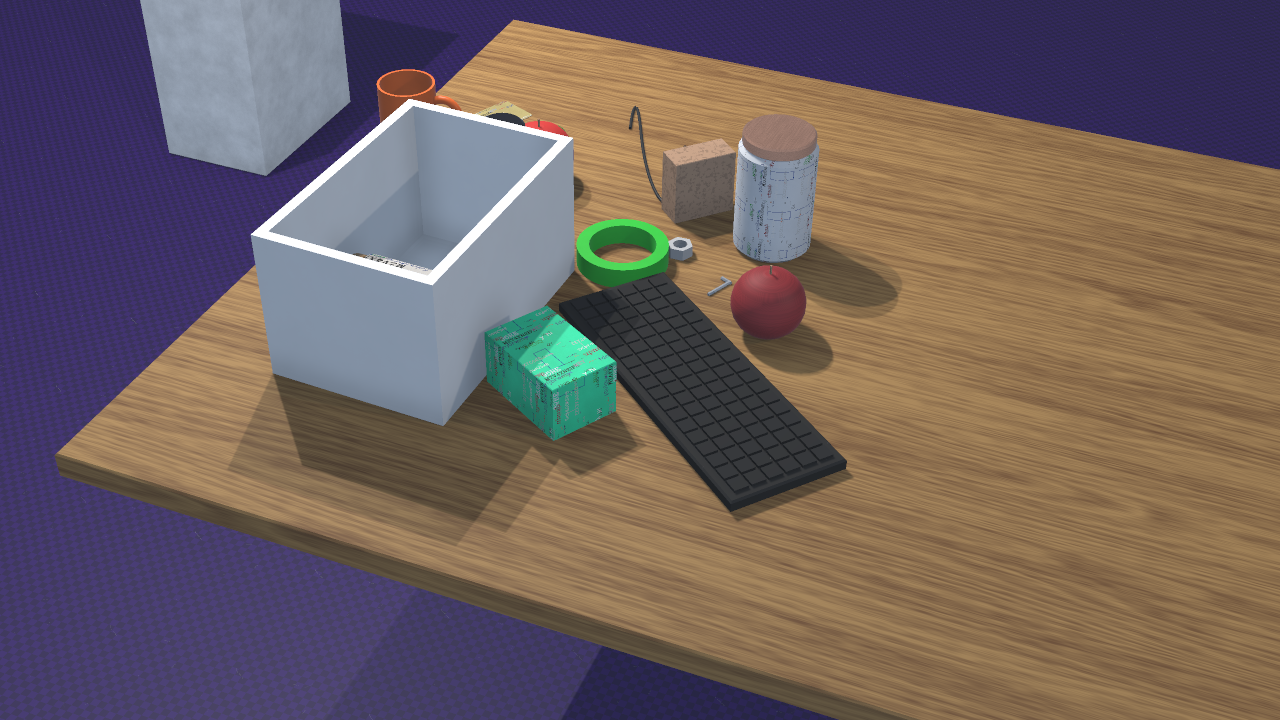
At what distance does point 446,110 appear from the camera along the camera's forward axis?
172.3 centimetres

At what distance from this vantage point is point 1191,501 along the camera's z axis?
1.498 metres

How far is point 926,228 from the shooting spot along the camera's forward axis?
73.42 inches

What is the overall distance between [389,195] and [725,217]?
0.402m

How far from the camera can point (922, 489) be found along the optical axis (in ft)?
4.937

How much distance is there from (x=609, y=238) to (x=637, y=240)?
32mm

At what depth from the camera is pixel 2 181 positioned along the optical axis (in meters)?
3.282

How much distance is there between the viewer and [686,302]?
67.32 inches

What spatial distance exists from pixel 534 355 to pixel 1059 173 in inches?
30.85

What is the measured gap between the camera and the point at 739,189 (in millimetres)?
1770

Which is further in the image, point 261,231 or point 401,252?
point 401,252

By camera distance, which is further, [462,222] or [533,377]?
[462,222]

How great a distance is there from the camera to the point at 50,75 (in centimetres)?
364.9

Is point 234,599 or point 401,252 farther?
point 234,599

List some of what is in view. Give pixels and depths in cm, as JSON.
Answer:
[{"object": "keyboard", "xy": [703, 391], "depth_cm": 159.0}]

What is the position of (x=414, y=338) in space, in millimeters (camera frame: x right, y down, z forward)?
(-215, -21, 1513)

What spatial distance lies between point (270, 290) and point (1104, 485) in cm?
83.0

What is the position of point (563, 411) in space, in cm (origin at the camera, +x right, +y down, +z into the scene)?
(-7.4, 5.0, 153.7)
